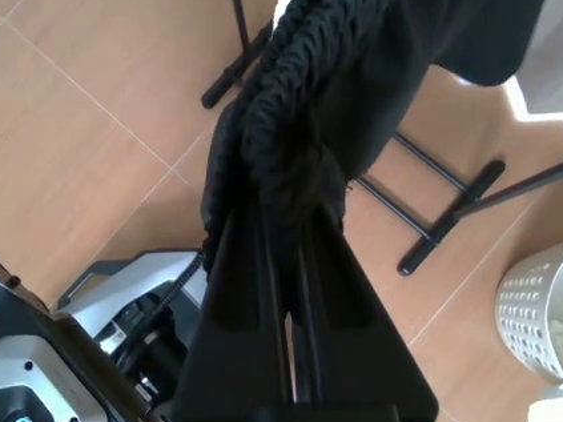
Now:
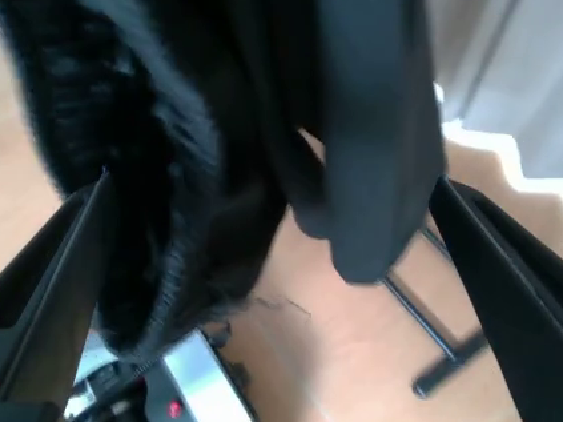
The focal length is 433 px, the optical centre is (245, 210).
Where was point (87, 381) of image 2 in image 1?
[113, 321]
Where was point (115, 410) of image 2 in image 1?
[147, 341]
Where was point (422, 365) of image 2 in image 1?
[405, 248]
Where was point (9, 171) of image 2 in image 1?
out of view
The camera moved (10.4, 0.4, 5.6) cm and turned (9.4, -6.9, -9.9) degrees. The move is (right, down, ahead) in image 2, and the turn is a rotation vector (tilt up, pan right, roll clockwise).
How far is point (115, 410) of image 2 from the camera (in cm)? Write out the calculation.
Same point in image 1: (147, 341)
Lens distortion: small
Corrected for the turn = (147, 341) rotated by (-9.4, 6.9, 9.9) degrees = (168, 403)
Shift in x = 168 - 115 = 53 px
Pixels from centre = 168 - 245 = -77 px
Depth = (focal length * move right - pixels from centre * move ahead) / shift = (433 * 10.4 - (-77) * 5.6) / 53 = (4503.2 - (-431.2)) / 53 = 4934.4 / 53 = 93.1 cm
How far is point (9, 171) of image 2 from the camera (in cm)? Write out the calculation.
Same point in image 1: out of view, so can't triangulate
Depth by eye ≈ 144.3 cm
